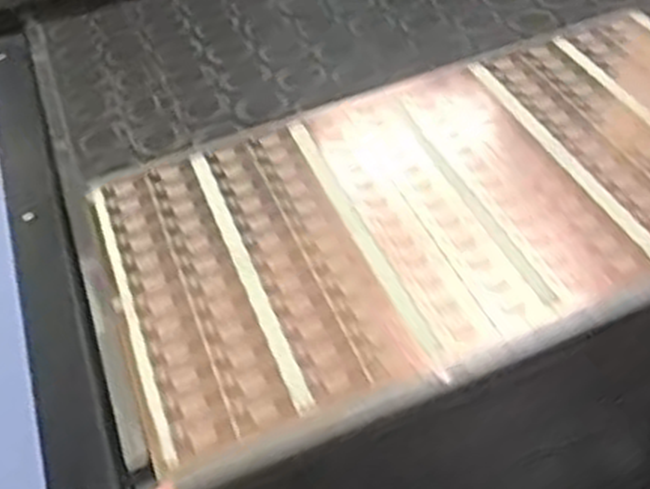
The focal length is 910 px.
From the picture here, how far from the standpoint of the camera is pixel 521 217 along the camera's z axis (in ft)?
2.087

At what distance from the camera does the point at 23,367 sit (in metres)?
0.612

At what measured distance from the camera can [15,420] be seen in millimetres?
579

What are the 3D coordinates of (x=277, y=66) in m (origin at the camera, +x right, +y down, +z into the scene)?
(-0.041, -0.163, 0.834)

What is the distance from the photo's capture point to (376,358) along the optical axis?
1.846 ft

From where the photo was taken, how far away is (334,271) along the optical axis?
2.060 feet

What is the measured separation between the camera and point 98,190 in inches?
29.10

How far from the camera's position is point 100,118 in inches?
31.92

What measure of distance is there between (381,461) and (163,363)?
6.51 inches

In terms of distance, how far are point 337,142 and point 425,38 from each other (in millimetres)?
165

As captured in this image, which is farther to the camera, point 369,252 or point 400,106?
point 400,106

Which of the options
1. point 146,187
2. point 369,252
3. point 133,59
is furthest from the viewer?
point 133,59

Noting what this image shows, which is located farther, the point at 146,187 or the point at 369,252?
the point at 146,187

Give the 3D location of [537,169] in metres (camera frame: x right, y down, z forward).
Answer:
(0.161, -0.057, 0.669)

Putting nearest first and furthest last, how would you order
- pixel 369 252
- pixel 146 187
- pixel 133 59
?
1. pixel 369 252
2. pixel 146 187
3. pixel 133 59

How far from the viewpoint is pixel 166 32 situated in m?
0.911

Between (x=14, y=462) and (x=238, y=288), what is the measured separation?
0.172 m

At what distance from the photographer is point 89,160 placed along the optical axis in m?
0.769

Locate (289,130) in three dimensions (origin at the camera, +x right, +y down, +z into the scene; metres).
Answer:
(-0.027, -0.095, 0.758)

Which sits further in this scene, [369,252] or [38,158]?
[38,158]

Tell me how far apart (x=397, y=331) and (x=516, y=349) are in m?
0.077

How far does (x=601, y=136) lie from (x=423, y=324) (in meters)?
0.228

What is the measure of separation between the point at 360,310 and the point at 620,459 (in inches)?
7.66
